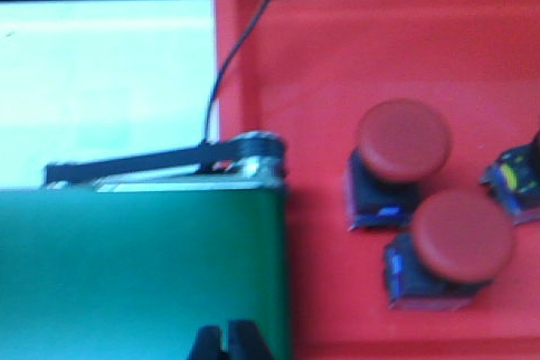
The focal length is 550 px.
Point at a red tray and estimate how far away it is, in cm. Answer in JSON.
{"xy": [480, 40], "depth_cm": 33.2}
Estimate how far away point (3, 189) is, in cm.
23.6
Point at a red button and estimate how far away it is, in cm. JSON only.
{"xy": [463, 233], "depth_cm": 21.1}
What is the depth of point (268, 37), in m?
0.34
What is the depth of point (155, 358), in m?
0.21
